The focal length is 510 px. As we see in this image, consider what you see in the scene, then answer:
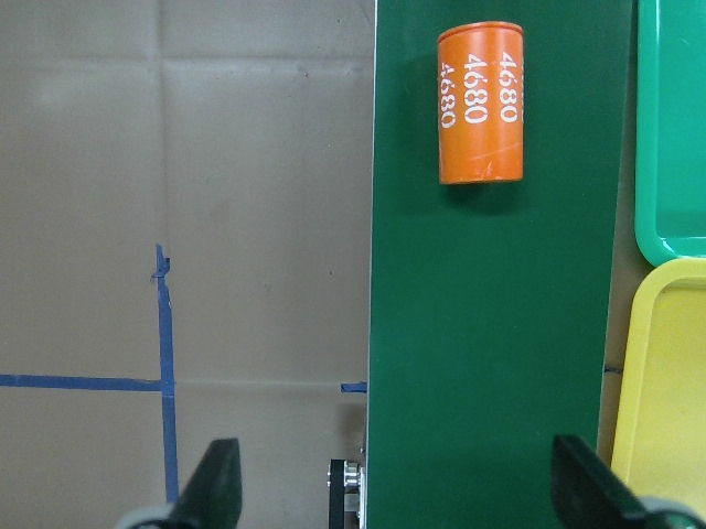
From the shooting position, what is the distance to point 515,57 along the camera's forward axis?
0.27 m

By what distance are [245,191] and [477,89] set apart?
0.19 meters

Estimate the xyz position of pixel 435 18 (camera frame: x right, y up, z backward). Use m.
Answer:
(0.044, 0.141, -0.296)

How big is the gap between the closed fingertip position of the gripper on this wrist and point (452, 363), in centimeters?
16.9

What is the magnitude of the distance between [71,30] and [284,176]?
7.46 inches

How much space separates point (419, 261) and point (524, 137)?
0.317 ft

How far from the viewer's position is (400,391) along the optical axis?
1.062 feet

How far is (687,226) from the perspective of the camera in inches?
14.76

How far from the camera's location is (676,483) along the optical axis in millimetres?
402

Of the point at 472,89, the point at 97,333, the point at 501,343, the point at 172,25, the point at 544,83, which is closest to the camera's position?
the point at 472,89

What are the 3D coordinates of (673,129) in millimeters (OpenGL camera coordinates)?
(227, 95, -367)

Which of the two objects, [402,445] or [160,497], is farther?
[160,497]

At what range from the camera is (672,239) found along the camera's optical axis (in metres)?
0.38

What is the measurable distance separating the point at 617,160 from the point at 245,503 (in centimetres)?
37.4

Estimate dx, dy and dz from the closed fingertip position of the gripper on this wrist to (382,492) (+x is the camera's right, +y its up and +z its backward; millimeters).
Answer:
(4, -91, -172)

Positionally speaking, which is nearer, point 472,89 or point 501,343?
point 472,89

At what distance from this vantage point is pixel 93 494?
0.42 m

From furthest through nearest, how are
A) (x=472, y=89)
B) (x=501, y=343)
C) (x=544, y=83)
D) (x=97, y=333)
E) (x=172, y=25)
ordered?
(x=97, y=333) > (x=172, y=25) > (x=501, y=343) > (x=544, y=83) > (x=472, y=89)

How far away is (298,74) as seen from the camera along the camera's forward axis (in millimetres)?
372

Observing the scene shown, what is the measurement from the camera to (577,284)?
313 millimetres

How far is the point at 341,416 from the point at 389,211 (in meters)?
0.18

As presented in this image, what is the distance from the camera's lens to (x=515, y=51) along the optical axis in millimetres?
273

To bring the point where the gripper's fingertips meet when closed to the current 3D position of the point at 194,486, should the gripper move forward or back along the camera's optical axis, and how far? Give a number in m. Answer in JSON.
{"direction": "back", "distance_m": 0.042}

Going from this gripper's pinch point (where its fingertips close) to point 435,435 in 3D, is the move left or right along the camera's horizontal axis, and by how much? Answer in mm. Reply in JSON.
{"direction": "right", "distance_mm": 38}

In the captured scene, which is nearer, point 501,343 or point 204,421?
point 501,343

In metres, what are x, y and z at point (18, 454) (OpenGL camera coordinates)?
(-0.281, -0.160, -0.416)

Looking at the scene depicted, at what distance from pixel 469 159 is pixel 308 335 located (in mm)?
192
